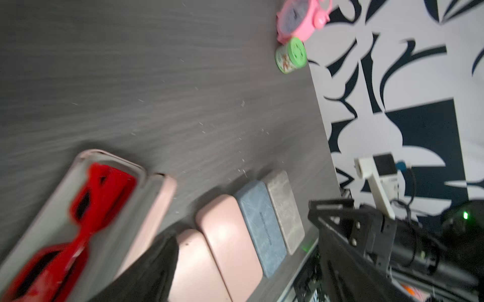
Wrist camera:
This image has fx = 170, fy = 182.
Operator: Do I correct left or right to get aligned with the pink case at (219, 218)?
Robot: I'm going with left.
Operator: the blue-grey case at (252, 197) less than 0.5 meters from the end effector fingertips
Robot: Yep.
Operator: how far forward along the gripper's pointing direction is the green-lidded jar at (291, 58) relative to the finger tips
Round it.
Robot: Roughly 0.40 meters ahead of the tips.
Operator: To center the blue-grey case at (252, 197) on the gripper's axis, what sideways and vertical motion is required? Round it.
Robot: To center the blue-grey case at (252, 197) on the tool axis, the gripper moves 0.01 meters to the right and 0.13 meters down.
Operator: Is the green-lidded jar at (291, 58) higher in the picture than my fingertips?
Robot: Yep.
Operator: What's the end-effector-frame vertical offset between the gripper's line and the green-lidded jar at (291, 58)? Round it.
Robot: The green-lidded jar at (291, 58) is 0.08 meters up.
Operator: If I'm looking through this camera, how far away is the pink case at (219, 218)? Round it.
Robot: It's 0.26 meters away.
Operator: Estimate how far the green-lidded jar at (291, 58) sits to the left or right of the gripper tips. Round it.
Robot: Roughly 0.11 meters to the right for the green-lidded jar at (291, 58).
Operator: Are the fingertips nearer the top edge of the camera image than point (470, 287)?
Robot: Yep.
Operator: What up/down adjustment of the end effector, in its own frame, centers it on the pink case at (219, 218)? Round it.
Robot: The TCP, moving up or down in gripper coordinates to center on the pink case at (219, 218), needs to go 0.12 meters down.
